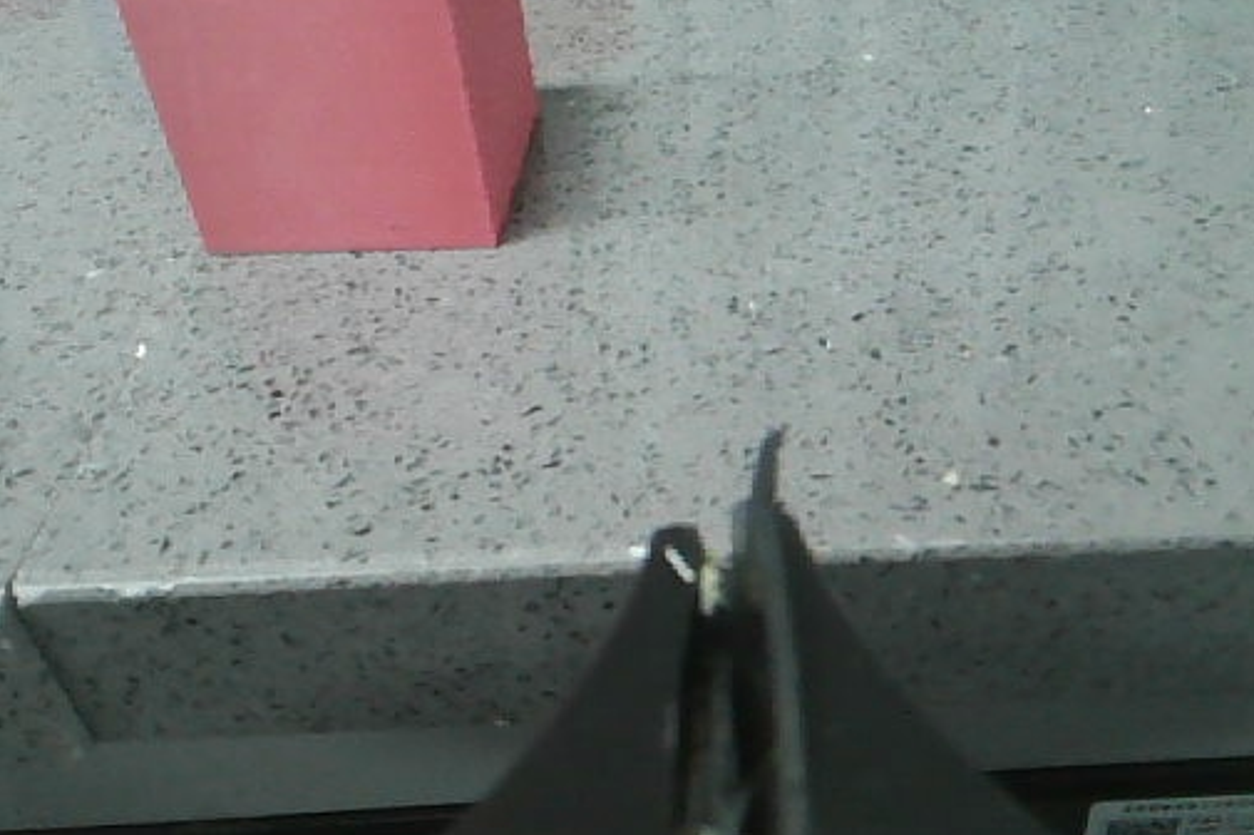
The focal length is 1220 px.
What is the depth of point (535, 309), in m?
0.236
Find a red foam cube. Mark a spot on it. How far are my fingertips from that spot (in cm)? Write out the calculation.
Where the fingertips would meet: at (735, 617), depth: about 11.7 cm
Red foam cube: at (336, 53), depth: about 23.0 cm
Forward = object depth - fingertip depth = 23.0 - 11.7 = 11.3 cm
Right of the fingertips: about -7.2 cm
Down from the fingertips: about -7.5 cm
Total distance = sqrt(forward^2 + right^2 + down^2) = sqrt(11.3^2 + (-7.2)^2 + (-7.5)^2) = 15.4 cm
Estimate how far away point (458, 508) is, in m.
0.194
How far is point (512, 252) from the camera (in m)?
0.253
